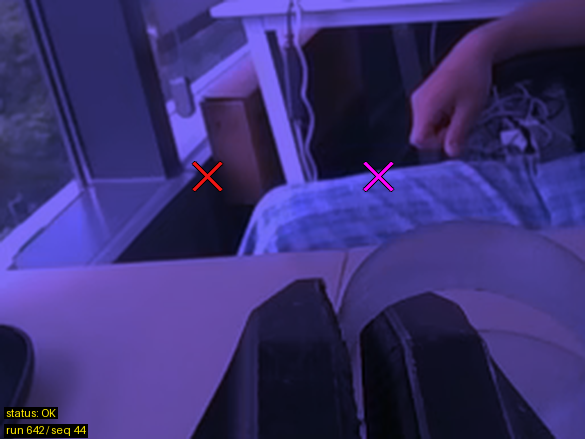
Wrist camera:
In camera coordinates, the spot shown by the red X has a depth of 49.6 inches.
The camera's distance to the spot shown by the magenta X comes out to 37.0 inches.
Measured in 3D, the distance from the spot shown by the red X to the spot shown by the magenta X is 14.9 inches.
